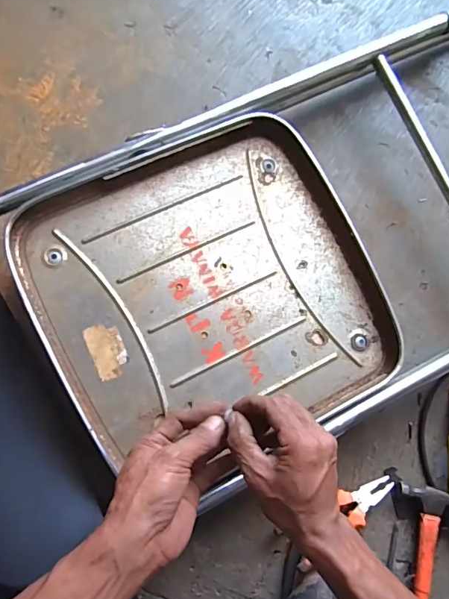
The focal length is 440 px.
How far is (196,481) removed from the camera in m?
0.398

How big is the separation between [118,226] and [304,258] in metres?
0.232

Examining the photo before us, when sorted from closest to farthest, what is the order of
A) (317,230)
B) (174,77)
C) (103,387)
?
(103,387) → (317,230) → (174,77)

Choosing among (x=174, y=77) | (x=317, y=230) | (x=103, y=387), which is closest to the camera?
(x=103, y=387)

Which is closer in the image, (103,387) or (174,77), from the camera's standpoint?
(103,387)

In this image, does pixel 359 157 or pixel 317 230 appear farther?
pixel 359 157

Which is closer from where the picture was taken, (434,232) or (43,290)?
(43,290)

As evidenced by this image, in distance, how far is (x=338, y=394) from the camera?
53.1 centimetres

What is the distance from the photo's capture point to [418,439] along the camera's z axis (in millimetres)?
567

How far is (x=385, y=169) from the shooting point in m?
0.645

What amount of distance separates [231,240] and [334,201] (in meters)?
0.137

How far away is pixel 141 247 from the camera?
54.2 cm

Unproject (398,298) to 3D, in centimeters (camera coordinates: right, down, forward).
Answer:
(24.3, 0.4, 60.6)

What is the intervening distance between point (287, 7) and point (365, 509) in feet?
2.291

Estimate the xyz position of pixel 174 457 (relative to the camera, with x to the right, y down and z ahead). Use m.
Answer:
(-0.040, 0.129, 0.342)

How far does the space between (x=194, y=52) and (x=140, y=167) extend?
20.3 cm

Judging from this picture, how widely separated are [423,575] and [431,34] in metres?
0.715

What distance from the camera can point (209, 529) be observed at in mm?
540

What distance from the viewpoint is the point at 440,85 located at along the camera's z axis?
677mm

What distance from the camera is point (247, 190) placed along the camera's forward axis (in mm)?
579

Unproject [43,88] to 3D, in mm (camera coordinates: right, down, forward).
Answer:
(-236, -270, 629)

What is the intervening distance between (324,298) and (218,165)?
0.215m

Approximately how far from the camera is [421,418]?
57.2 centimetres
